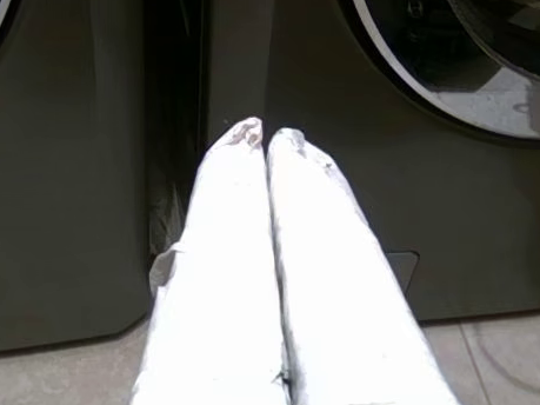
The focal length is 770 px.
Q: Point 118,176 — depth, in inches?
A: 28.2 in.
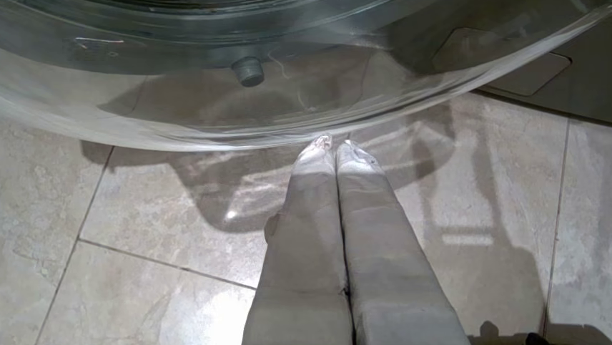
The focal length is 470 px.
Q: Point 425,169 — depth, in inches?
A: 28.5 in.
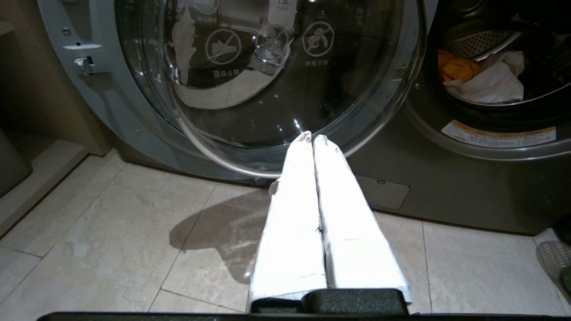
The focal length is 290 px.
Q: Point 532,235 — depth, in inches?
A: 34.6 in.
